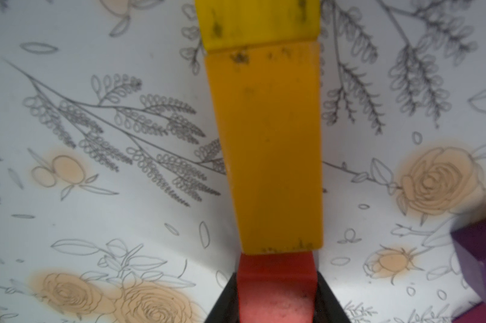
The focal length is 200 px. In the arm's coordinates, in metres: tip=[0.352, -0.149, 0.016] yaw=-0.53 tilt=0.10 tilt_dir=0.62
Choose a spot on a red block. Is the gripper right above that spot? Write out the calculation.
Red block: pixel (275, 299)
Spot straight below the gripper: (273, 281)
Offset right in the picture ~ 0.000 m
Offset up in the picture ~ 0.007 m (measured in the arm's xy plane; from this camera angle, the point appears below the landing spot)
Picture right, in the arm's axes = (cos(yaw), sin(yaw)) = (cos(-0.53), sin(-0.53)) = (0.863, -0.506)
Picture up, in the arm's axes = (-sin(yaw), cos(yaw)) = (0.506, 0.863)
Move = offset right * picture right + offset up * picture up = 0.000 * (0.863, -0.506) + 0.007 * (0.506, 0.863) = (0.004, 0.006) m
New position = tip + move = (0.352, -0.149) + (0.004, 0.006) = (0.356, -0.143) m
Distance to move = sqrt(0.004**2 + 0.006**2) = 0.007 m
Lined up (within 0.02 m)? 0.007 < 0.02, so yes
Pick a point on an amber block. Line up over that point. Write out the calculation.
Amber block: pixel (272, 149)
Spot straight below the gripper: (273, 281)
Offset right in the picture ~ -0.001 m
Offset up in the picture ~ 0.064 m
Picture right, in the arm's axes = (cos(yaw), sin(yaw)) = (cos(-0.53), sin(-0.53)) = (0.863, -0.506)
Picture up, in the arm's axes = (-sin(yaw), cos(yaw)) = (0.506, 0.863)
Move = offset right * picture right + offset up * picture up = -0.001 * (0.863, -0.506) + 0.064 * (0.506, 0.863) = (0.032, 0.056) m
New position = tip + move = (0.352, -0.149) + (0.032, 0.056) = (0.384, -0.093) m
Distance to move = sqrt(0.032**2 + 0.056**2) = 0.064 m
Already lined up (within 0.02 m)? 0.064 >= 0.02, so no
